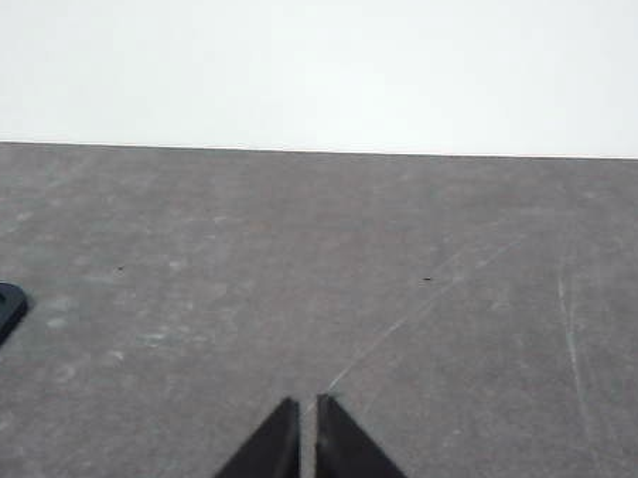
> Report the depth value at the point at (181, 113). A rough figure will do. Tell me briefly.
The depth of the point at (181, 113) is 0.72 metres.
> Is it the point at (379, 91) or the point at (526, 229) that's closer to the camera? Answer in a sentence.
Looking at the point at (379, 91) and the point at (526, 229), the camera sits closer to the point at (526, 229).
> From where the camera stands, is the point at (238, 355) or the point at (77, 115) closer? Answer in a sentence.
Looking at the point at (238, 355) and the point at (77, 115), what sits nearer the lens is the point at (238, 355).
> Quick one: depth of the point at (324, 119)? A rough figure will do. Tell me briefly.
The point at (324, 119) is at a depth of 0.71 metres.
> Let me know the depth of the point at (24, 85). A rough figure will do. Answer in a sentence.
The camera sees the point at (24, 85) at a depth of 0.71 metres.
